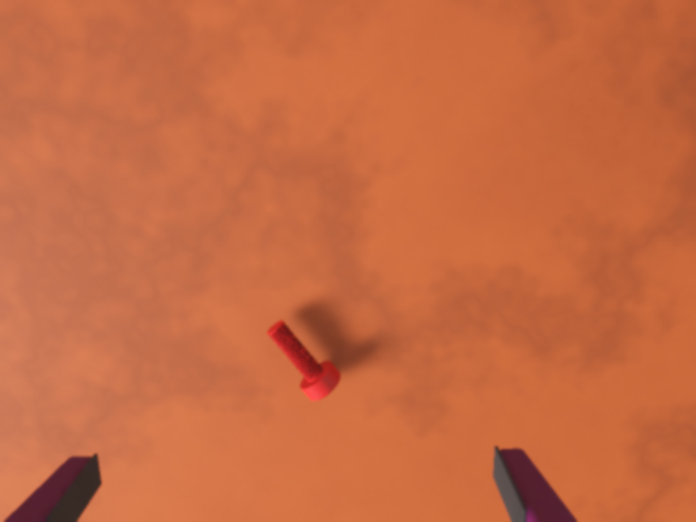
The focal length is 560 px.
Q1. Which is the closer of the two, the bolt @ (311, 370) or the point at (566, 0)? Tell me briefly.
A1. Pretty sure it's the point at (566, 0).

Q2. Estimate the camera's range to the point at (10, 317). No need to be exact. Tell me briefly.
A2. The camera is 161 mm from the point at (10, 317).

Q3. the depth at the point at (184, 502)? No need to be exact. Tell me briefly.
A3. Around 181 mm.

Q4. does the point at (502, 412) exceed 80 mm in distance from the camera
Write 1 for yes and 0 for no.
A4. 1

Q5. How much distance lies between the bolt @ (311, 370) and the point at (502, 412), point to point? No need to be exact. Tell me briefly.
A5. The distance is about 61 mm.

